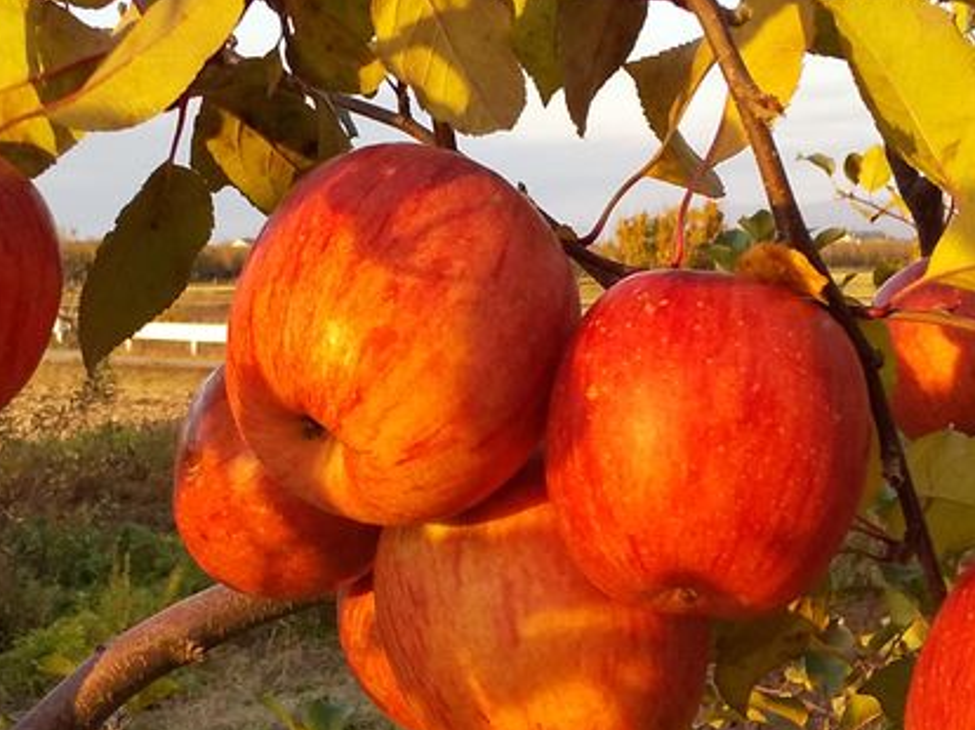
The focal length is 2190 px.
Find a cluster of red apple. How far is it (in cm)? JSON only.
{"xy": [514, 465], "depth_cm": 49.7}
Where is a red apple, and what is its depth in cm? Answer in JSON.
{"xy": [399, 335], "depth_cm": 45.8}
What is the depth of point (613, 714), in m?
0.513
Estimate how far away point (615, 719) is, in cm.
51.4
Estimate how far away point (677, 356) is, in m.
0.444
